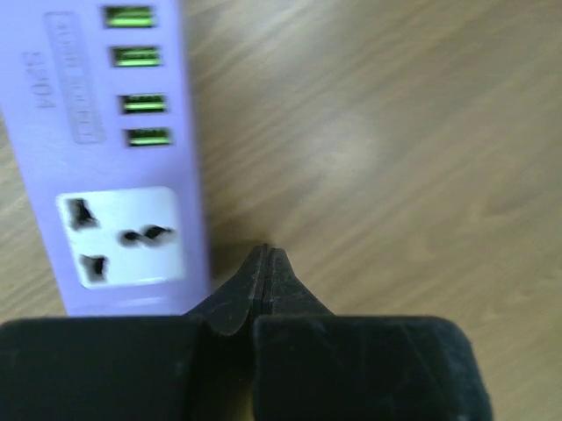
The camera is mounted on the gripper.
### I want the one farther from the camera, the surface at x=364, y=338 or the surface at x=209, y=68.
surface at x=209, y=68

### Report the point-to-point distance between the surface at x=326, y=17 and the surface at x=364, y=338. (in cm) Leave out the unit.
12.5

### Could you check if the surface at x=269, y=156 is closer to the camera than 9 cm? Write 1 for yes and 0 for no.
0

### distance camera the surface at x=225, y=81
(in cm) Leave out the unit.
12.6

### In this picture, how far from the camera is the surface at x=319, y=33 (cm)? Leave out the unit.
12.6

